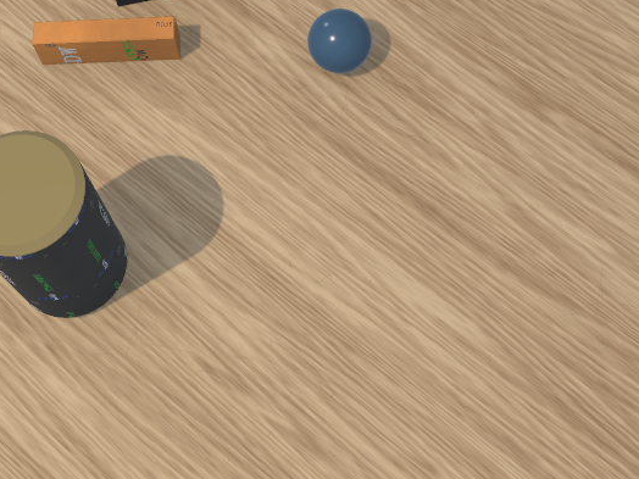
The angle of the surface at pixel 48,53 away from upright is 0°.
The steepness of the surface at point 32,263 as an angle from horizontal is 90°.
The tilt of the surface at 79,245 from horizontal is 90°.
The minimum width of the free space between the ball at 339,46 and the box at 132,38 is 8.2 cm.
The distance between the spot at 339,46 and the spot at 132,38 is 12.8 cm.
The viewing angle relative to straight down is 19°.
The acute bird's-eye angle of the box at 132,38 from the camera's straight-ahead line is 89°.
